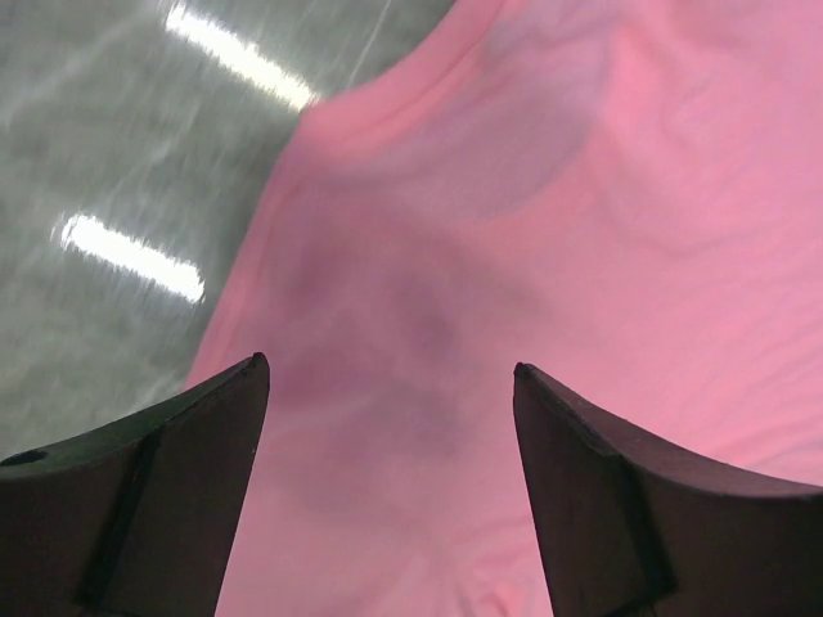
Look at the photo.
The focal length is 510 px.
If the jaws kept going straight ahead, would they pass within 0.034m of the pink cloth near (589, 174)? True or false?
Answer:
False
In the approach direction, what's the distance between the fingertips and the pink cloth? Round it.
Answer:
0.11m
